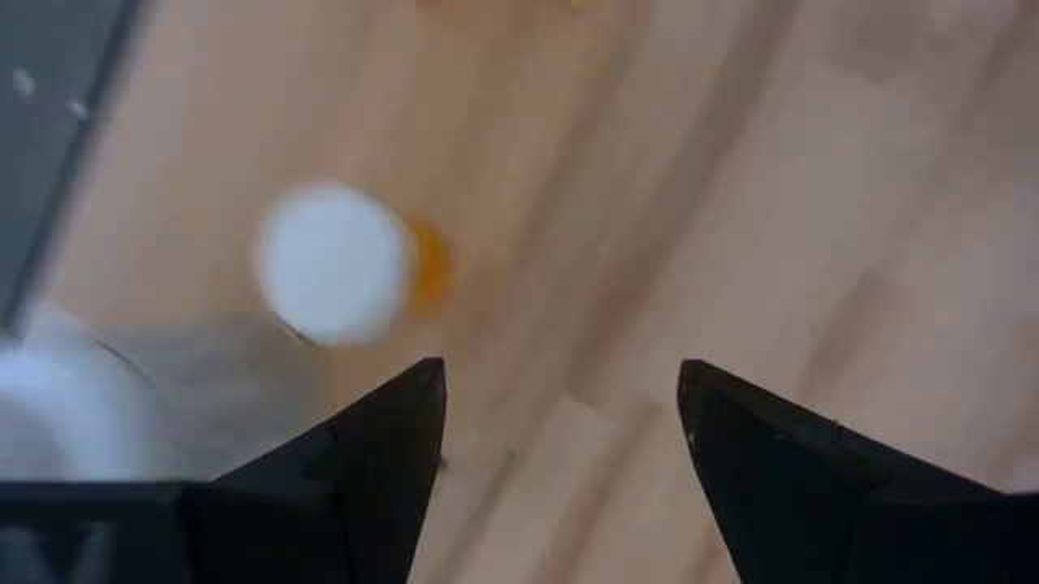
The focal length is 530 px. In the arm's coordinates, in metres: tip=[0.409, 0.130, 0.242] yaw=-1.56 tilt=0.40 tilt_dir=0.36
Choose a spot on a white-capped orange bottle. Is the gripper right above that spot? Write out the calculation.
White-capped orange bottle: at (338, 284)
Where the gripper would land: (592, 334)
Offset right in the image ≈ -0.067 m
Offset up in the image ≈ 0.024 m
Image right, in the arm's axes = (cos(yaw), sin(yaw)) = (cos(-1.56), sin(-1.56)) = (0.011, -1.000)
Image up, in the arm's axes = (-sin(yaw), cos(yaw)) = (1.000, 0.011)
Move = offset right × image right + offset up × image up = -0.067 × (0.011, -1.000) + 0.024 × (1.000, 0.011) = (0.023, 0.067) m
Target = tip + move = (0.409, 0.130) + (0.023, 0.067) = (0.432, 0.197) m
Length of the move = √(0.023² + 0.067²) = 0.071 m
Lined up (within 0.02 m)? 0.071 ≥ 0.02, so no
